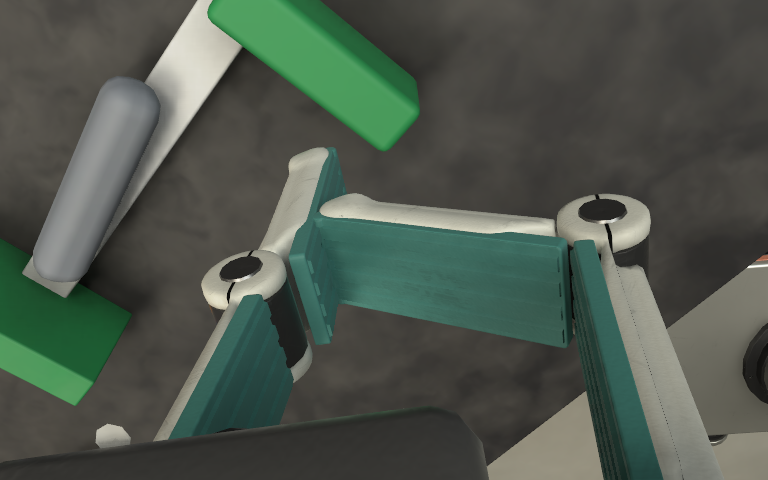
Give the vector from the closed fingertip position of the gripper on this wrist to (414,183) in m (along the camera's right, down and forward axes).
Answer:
(0.020, -0.029, 0.274)

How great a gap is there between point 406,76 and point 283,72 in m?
0.080

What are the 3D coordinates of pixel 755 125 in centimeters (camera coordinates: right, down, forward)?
(24.0, -7.4, 42.4)

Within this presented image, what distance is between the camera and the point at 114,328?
1.572 ft

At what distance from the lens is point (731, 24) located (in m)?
0.392

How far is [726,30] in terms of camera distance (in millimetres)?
394

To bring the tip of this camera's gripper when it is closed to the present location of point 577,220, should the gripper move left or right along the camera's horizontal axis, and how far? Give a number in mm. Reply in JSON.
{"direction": "right", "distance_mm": 35}

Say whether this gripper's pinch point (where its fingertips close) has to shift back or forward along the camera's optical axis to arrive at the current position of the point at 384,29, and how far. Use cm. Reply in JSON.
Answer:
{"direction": "forward", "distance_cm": 22.2}

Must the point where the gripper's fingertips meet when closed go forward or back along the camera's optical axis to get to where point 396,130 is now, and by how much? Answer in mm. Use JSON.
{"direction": "forward", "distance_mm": 185}

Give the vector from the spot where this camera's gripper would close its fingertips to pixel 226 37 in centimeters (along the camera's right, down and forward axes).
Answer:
(-9.1, -10.7, 20.4)

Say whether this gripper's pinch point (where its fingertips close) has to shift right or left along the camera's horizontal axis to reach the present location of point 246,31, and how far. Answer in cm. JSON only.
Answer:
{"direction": "left", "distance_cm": 7.0}

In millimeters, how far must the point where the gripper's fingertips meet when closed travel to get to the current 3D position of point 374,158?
268

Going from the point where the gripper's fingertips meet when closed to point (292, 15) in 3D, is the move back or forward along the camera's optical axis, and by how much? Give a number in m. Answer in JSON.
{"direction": "forward", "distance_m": 0.155}

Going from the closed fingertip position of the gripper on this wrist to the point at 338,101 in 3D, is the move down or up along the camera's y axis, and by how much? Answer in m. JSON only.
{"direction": "up", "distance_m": 0.065}

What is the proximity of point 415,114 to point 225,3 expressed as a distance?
11.1 cm

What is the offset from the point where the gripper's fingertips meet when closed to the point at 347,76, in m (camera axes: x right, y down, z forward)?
(-0.020, -0.076, 0.170)

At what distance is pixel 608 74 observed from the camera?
1.338ft

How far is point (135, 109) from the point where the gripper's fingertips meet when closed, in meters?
0.247

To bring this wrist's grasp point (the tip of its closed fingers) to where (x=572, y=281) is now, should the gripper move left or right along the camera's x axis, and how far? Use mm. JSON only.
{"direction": "right", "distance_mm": 34}

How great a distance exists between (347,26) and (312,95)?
0.055 meters
